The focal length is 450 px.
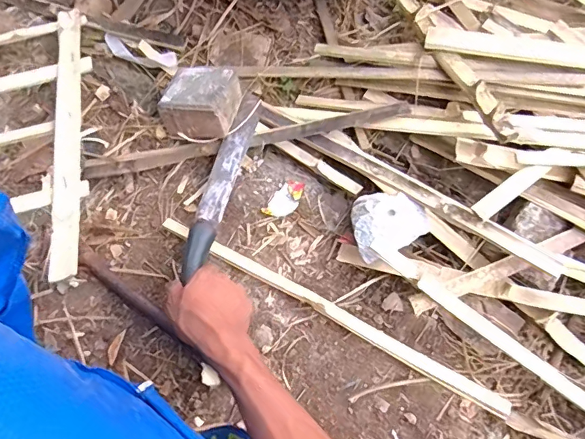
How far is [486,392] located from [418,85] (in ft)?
1.432

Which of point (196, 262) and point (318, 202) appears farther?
point (318, 202)

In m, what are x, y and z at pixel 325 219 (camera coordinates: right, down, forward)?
(0.049, 0.000, 0.676)

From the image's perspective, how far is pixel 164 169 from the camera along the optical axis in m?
0.681

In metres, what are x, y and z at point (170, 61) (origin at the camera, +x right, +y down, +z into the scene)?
(-0.209, -0.270, 0.760)

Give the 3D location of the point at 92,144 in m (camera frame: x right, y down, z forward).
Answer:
(-0.315, -0.119, 0.697)

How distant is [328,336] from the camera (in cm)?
60.4

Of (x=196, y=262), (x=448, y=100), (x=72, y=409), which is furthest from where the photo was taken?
(x=448, y=100)

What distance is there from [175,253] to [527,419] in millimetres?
511

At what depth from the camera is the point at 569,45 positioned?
0.646m

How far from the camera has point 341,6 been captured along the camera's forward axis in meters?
0.772

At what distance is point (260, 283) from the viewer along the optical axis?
62.7cm

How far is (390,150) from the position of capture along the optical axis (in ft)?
2.362

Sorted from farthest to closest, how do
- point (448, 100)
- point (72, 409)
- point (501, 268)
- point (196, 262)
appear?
point (448, 100) → point (501, 268) → point (196, 262) → point (72, 409)

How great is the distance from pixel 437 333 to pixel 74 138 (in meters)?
0.560

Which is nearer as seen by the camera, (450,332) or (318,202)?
(450,332)

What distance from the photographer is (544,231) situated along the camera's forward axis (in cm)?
62.3

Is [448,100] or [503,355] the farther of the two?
[448,100]

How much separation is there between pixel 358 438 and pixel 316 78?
0.533m

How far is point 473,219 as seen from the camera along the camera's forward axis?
602 millimetres

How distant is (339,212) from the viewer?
68.5 centimetres

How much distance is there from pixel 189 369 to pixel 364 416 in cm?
22.9

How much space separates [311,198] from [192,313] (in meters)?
0.287
